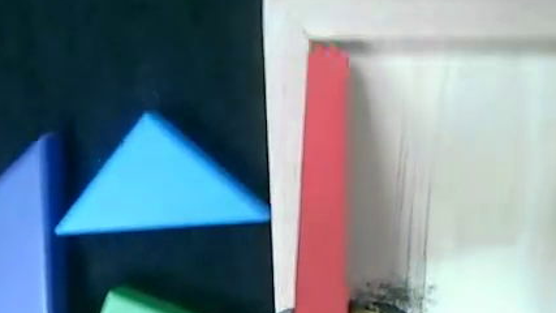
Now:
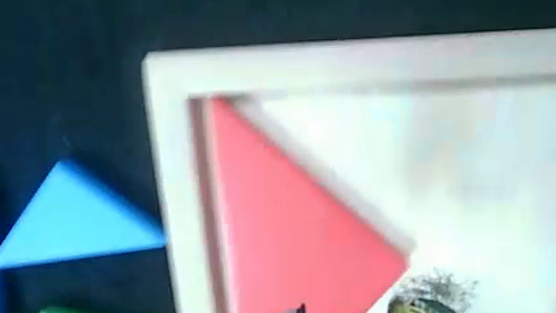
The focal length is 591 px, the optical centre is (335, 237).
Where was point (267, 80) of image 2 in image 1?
[406, 29]
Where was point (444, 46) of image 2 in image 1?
out of view
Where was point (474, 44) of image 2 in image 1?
out of view
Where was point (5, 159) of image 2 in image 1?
[82, 108]
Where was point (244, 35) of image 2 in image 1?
out of view
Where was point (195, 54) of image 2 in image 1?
out of view
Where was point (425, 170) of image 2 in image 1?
out of view
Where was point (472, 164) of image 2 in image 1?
out of view
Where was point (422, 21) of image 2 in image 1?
out of view
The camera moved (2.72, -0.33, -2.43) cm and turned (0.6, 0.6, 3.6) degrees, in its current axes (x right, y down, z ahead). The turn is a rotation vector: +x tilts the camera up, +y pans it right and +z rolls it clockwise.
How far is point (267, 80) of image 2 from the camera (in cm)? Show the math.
Match in image 1: (406, 29)
Lens distortion: small
Without the rotation = (406, 29) rotated by (-0.6, -0.6, -3.6) degrees = (387, 32)
Parallax in x = 387 - 267 = 120 px
Pixels from centre = 387 - 335 = 52 px
Depth = (focal length · move right - pixels from centre · move ahead) / parallax = (591 · 2.72 - 52 · (-2.43)) / 120 = (1607.52 - (-126.36)) / 120 = 1733.88 / 120 = 14.4 cm
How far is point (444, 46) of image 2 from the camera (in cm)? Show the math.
Match in image 1: out of view, so can't triangulate
Depth ≈ 14.4 cm
